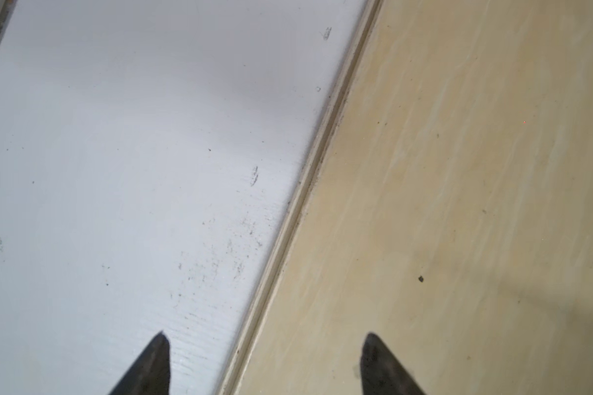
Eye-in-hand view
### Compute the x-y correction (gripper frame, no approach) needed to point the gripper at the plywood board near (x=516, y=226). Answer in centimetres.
right: 17 centimetres, down: 5 centimetres

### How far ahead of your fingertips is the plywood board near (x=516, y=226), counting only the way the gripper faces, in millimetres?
120 millimetres

